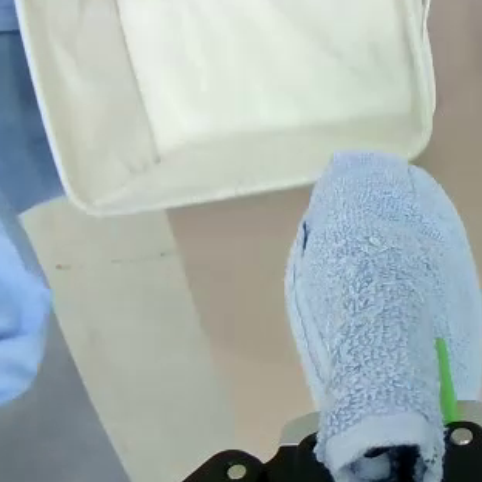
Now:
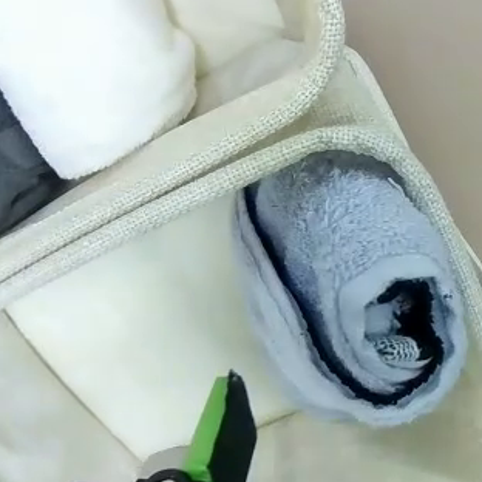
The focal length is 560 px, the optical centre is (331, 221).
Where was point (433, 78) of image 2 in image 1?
out of view
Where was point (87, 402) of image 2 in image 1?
[140, 89]
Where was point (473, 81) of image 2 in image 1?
out of view
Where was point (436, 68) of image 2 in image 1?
out of view
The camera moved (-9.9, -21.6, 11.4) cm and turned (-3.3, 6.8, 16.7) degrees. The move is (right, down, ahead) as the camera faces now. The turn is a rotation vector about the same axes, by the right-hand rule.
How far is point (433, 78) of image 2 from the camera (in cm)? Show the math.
Match in image 1: out of view, so can't triangulate
Estimated depth ~ 28.7 cm
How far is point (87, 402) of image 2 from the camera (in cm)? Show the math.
Match in image 1: (140, 89)
Lens distortion: too large to triangulate
Estimated depth ~ 35.7 cm
